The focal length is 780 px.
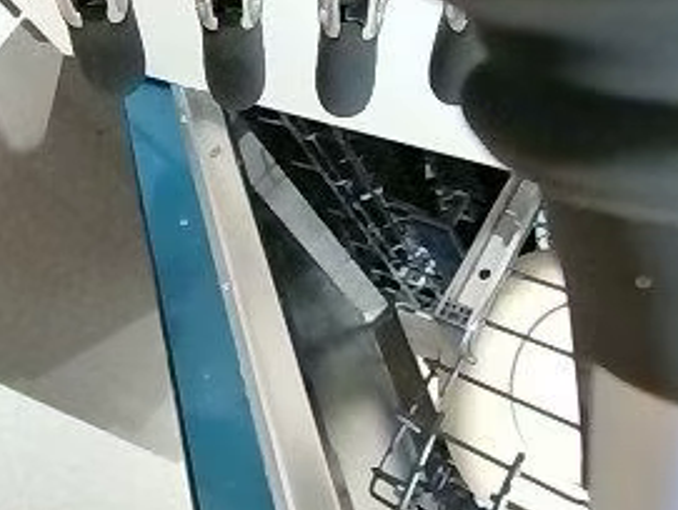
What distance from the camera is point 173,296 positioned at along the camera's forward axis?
0.54 metres

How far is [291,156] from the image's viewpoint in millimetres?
756

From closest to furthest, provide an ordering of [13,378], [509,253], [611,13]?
[611,13], [509,253], [13,378]

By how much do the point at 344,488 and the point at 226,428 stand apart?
3.17 inches

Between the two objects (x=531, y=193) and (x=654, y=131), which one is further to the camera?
(x=531, y=193)

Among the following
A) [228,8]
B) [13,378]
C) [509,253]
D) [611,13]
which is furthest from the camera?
[13,378]

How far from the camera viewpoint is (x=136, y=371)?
97.7 centimetres

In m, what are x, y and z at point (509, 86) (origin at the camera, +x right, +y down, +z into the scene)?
(0.015, -0.015, 0.070)

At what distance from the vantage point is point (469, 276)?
505 mm

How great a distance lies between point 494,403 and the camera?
18.52 inches

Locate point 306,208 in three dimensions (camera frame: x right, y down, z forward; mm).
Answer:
(-35, -48, 812)

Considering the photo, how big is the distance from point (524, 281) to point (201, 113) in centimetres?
28.8

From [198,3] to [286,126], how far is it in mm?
560

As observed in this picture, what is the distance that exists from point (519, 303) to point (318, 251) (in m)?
0.39

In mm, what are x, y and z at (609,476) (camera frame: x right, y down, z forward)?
(30, 25, 91)

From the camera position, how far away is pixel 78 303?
874mm

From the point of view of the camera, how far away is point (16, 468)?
872 mm

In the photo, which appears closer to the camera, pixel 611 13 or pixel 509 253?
pixel 611 13

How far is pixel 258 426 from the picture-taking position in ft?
1.57

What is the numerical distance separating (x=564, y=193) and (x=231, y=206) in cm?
51.4

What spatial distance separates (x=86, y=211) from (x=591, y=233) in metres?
0.83

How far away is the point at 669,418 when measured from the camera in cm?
8.0

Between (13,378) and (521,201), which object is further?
(13,378)
